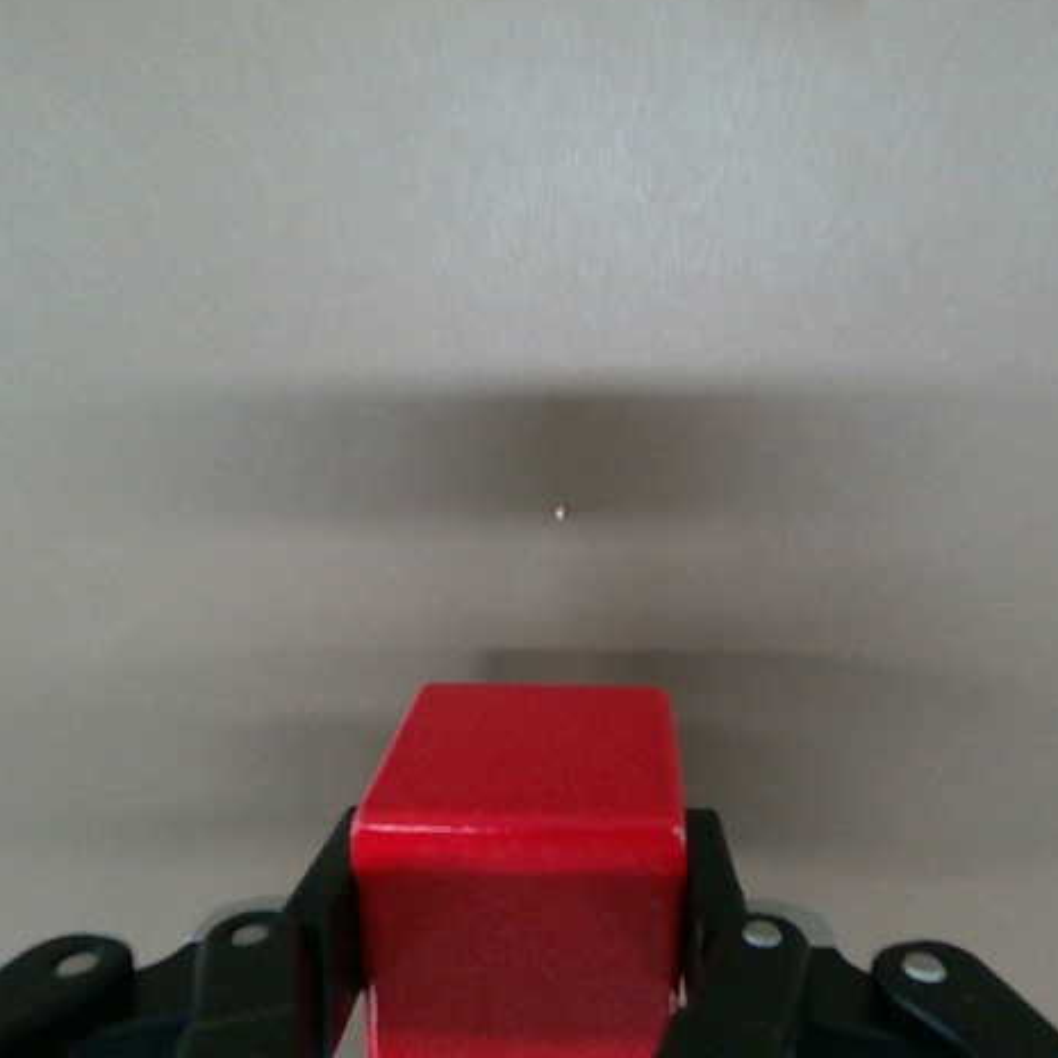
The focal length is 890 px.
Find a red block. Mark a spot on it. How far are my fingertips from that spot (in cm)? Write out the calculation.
Where the fingertips would meet: pixel (529, 855), depth ~ 16.4 cm
Red block: pixel (519, 820), depth ~ 13.6 cm
Ahead = object depth - fingertip depth = 13.6 - 16.4 = -2.8 cm
Right of the fingertips ~ 0.0 cm
Down from the fingertips ~ -1.6 cm
Distance = sqrt(ahead**2 + right**2 + down**2) = sqrt((-2.8)**2 + 0.0**2 + (-1.6)**2) = 3.2 cm
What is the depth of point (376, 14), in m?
0.173
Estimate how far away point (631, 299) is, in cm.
18.5
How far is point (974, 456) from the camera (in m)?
0.190
